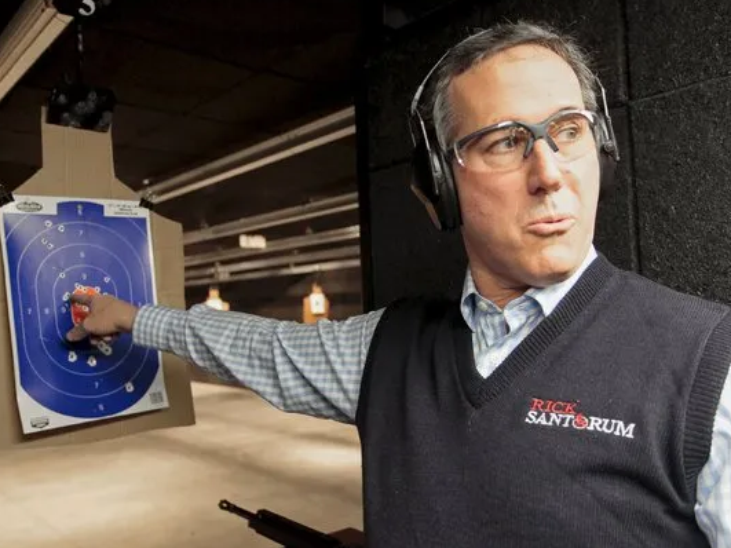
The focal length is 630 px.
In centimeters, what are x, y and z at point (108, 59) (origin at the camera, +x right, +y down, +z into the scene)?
(-95, -79, 231)

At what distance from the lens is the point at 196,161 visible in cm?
387

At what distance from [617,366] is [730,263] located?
38 centimetres

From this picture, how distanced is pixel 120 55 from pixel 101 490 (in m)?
2.64

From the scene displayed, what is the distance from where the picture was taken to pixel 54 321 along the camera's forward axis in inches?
48.0

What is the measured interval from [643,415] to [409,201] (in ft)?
2.68

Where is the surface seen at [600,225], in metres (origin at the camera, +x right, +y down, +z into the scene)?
(0.39, -0.08, 1.03)

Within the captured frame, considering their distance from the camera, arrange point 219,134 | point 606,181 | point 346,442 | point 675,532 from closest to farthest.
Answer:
point 675,532 < point 606,181 < point 219,134 < point 346,442

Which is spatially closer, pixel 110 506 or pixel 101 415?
pixel 101 415

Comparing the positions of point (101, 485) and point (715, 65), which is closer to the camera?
point (715, 65)

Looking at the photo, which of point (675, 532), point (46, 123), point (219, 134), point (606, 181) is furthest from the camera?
point (219, 134)

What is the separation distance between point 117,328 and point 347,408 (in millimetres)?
494

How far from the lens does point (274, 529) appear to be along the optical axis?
1206mm

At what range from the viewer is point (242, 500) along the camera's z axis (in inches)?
142

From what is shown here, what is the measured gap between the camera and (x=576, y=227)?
0.70 m

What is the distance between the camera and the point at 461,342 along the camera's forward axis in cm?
77

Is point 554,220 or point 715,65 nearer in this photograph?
point 554,220

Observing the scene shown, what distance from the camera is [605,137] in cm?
76

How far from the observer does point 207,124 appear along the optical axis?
10.4 feet

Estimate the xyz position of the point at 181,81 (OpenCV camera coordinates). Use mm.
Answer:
(-765, -796, 2593)

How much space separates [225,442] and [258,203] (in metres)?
2.05

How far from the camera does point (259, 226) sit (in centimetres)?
572

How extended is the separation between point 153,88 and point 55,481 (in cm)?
270
